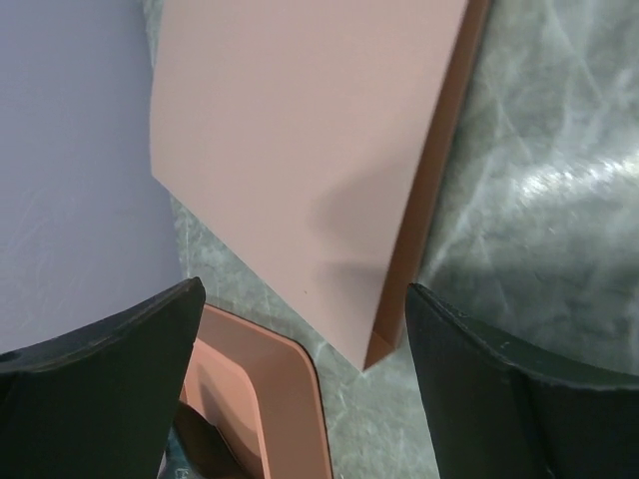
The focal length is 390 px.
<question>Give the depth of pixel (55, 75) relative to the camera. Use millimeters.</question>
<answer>399 millimeters</answer>
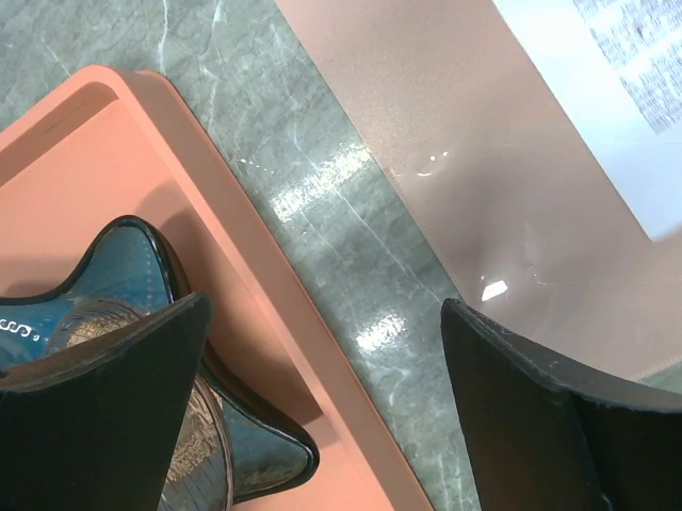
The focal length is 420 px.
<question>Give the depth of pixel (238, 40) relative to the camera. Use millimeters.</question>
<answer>219 millimeters</answer>
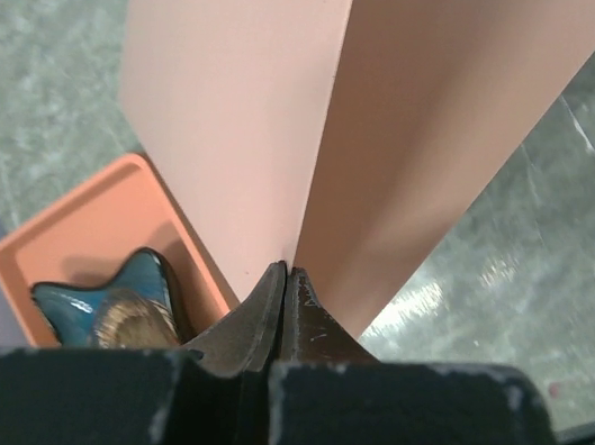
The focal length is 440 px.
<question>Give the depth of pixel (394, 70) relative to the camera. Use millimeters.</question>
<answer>119 millimeters</answer>
